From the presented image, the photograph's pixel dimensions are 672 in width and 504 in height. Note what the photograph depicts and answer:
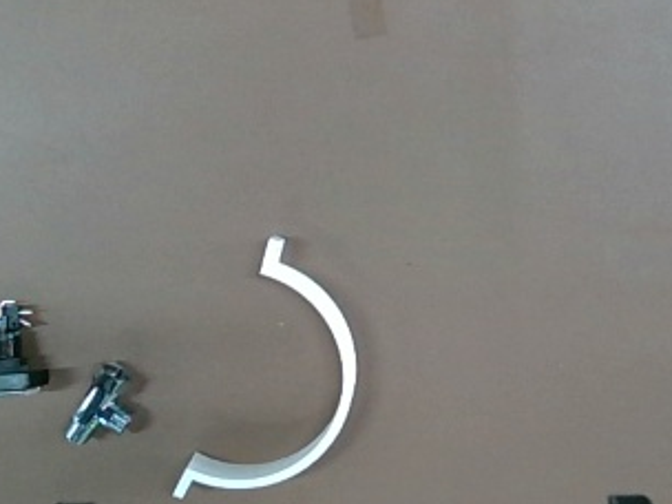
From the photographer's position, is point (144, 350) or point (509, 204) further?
point (144, 350)

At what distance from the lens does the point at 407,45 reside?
0.583m

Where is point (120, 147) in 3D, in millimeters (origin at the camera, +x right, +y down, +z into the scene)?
(-150, -75, 614)

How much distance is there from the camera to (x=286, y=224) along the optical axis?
0.609 metres

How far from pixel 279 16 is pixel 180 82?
0.274 ft

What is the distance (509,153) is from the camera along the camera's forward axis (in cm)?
58.6

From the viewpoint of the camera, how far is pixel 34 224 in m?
0.627

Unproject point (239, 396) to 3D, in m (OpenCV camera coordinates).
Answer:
(-0.067, 0.102, 0.628)

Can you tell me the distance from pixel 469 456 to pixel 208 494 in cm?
19.0

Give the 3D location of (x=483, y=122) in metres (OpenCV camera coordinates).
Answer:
(0.102, -0.090, 0.585)

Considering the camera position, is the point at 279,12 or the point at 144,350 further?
the point at 144,350

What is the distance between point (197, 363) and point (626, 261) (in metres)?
0.312

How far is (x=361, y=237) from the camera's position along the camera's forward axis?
604 millimetres

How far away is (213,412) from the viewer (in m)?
0.631

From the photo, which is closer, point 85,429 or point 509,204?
point 509,204

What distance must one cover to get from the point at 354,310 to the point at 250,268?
0.079 meters

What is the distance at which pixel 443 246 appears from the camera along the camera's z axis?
59.9 centimetres

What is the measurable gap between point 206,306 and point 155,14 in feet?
0.681

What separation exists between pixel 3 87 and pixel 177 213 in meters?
0.151

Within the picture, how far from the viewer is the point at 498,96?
0.581 m

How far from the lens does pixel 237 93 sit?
0.600 m
